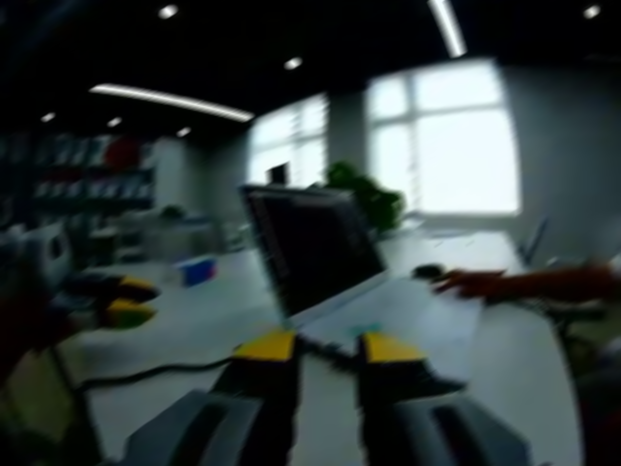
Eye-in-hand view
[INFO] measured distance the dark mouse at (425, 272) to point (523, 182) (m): 2.2
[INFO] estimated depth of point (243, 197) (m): 0.4
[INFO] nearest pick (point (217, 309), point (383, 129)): point (217, 309)
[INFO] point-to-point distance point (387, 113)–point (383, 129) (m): 0.2
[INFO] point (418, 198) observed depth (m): 2.6
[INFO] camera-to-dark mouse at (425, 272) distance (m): 0.7
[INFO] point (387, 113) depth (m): 2.8
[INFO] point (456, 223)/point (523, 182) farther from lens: point (456, 223)
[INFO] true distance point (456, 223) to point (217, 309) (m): 2.6
